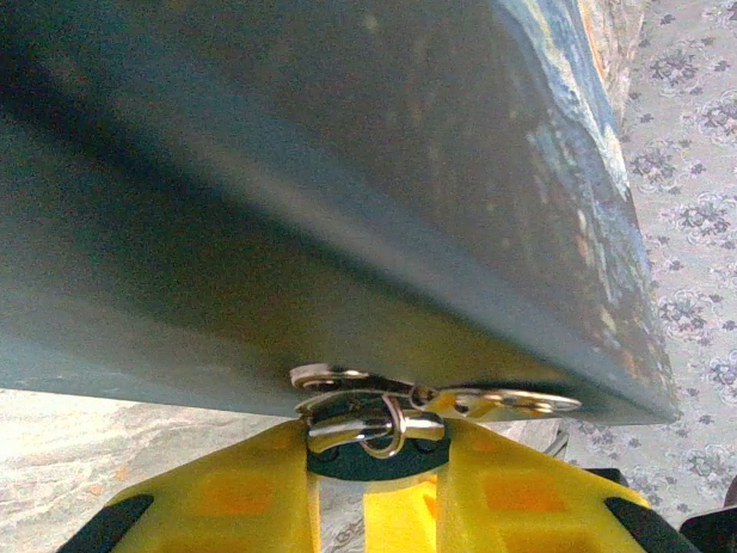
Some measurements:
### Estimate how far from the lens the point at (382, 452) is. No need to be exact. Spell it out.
eight centimetres

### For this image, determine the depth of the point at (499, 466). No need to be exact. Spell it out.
seven centimetres

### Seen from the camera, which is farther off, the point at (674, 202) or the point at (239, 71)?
the point at (674, 202)

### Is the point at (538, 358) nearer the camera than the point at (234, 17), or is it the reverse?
the point at (234, 17)

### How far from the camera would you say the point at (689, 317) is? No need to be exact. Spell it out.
fifty-six centimetres

